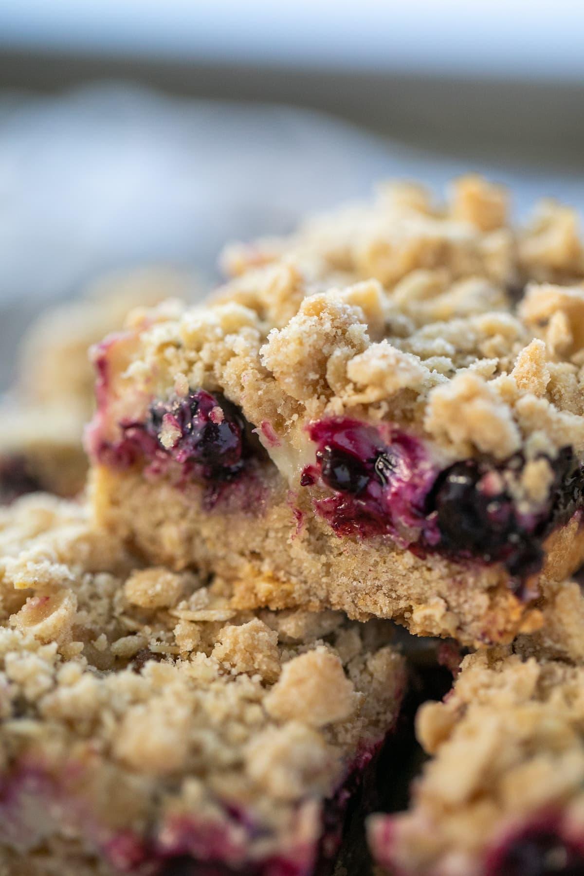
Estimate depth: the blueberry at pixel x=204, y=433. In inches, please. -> Roughly 5.3 inches from the viewpoint.
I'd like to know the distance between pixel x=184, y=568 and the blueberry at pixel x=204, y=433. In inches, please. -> About 0.8 inches.
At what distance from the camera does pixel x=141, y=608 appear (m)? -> About 0.140 meters.
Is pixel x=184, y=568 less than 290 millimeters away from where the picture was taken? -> yes
